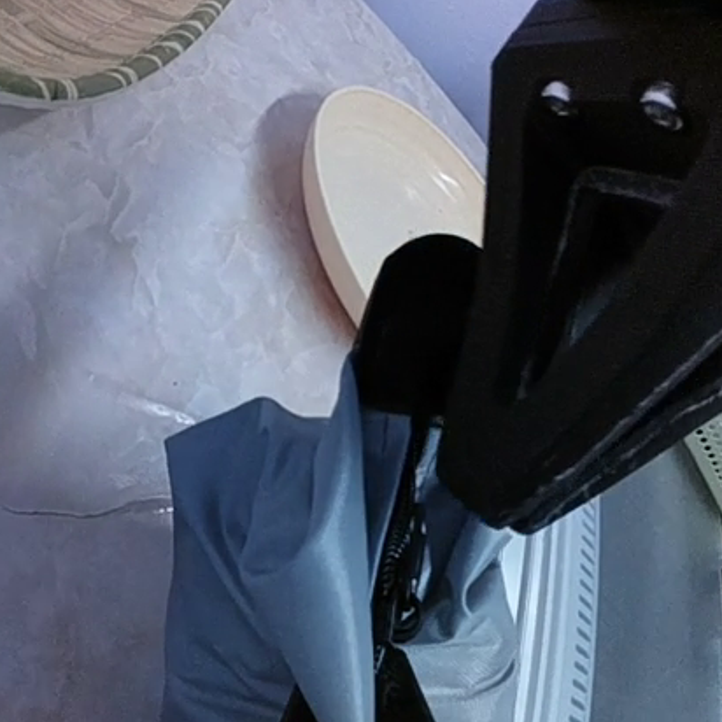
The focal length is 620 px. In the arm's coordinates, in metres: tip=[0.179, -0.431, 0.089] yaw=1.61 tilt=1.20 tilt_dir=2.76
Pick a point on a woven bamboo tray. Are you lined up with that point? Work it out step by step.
Woven bamboo tray: at (16, 23)
Where the gripper would land, going straight down: (131, 679)
Error right in the image: about -0.098 m
Error up in the image: about 0.194 m
Image right, in the arm's axes = (cos(yaw), sin(yaw)) = (cos(1.61), sin(1.61)) = (-0.039, 0.999)
Image up, in the arm's axes = (-sin(yaw), cos(yaw)) = (-0.999, -0.039)
Move = error right * image right + error up * image up = -0.098 * (-0.039, 0.999) + 0.194 * (-0.999, -0.039) = (-0.190, -0.105) m
Target = tip + move = (0.179, -0.431) + (-0.190, -0.105) = (-0.011, -0.536) m
Distance to move = sqrt((-0.190)^2 + (-0.105)^2) = 0.217 m
Lined up (within 0.02 m)? 0.217 >= 0.02, so no
